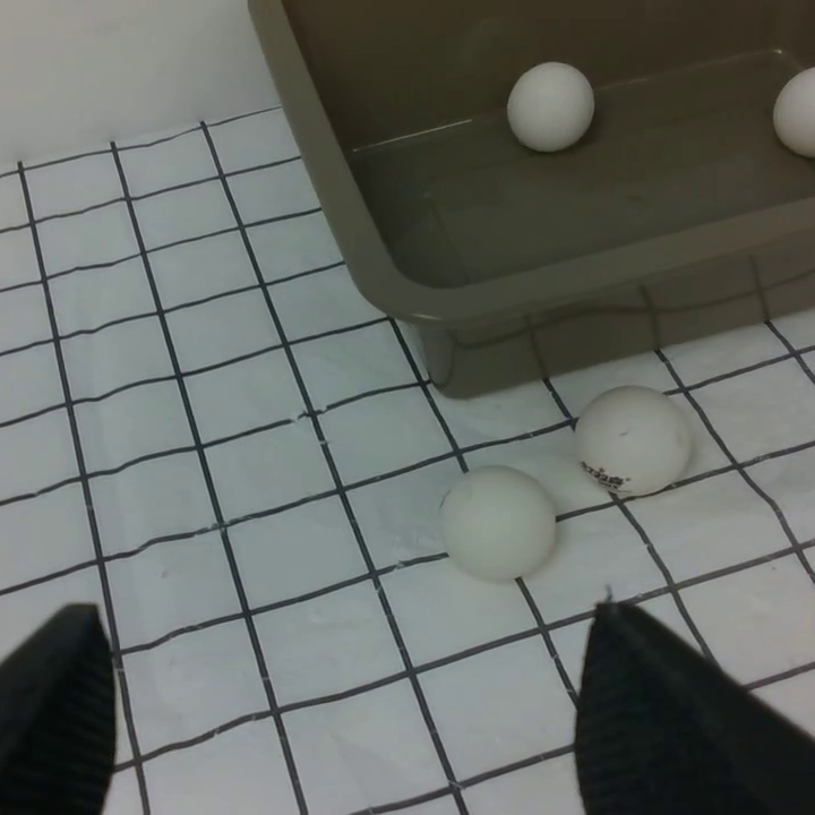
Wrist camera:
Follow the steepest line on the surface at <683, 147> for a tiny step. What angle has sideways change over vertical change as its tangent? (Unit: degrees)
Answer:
89 deg
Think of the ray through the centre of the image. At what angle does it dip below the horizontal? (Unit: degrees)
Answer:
52 deg
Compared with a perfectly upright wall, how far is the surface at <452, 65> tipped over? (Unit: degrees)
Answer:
6 deg
